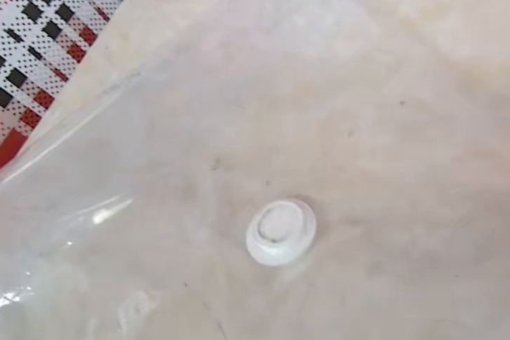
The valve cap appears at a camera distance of 36.8 cm.
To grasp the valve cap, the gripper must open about 5.6 cm.
